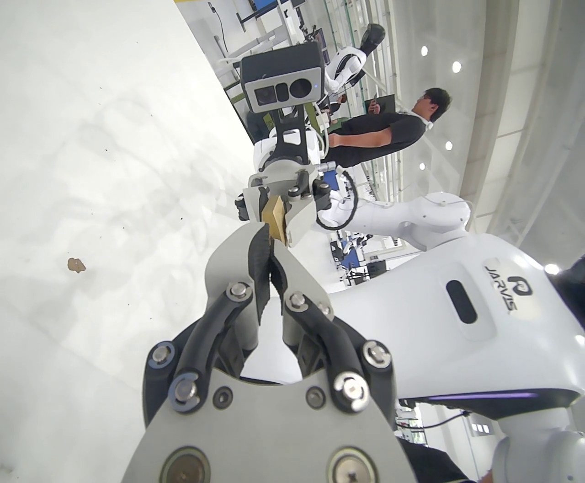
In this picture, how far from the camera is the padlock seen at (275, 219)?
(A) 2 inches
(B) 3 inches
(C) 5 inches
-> C
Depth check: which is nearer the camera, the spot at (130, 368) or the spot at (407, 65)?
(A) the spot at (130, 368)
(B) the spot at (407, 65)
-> A
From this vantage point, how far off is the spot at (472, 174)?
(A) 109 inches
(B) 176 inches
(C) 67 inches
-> B
